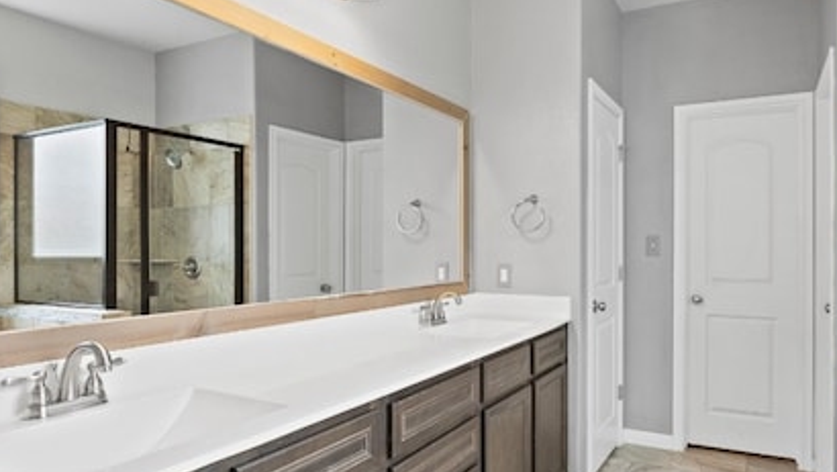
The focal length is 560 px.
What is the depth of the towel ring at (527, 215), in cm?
276.8
